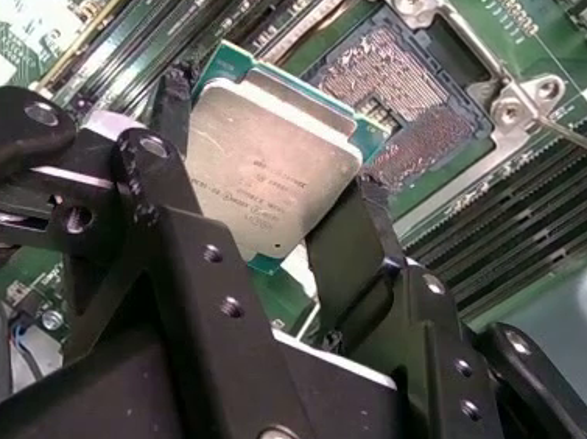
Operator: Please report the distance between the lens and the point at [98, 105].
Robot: around 18.1 cm
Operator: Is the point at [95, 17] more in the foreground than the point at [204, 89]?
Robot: nope
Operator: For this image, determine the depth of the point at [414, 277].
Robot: around 12.2 cm
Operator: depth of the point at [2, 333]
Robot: around 20.7 cm
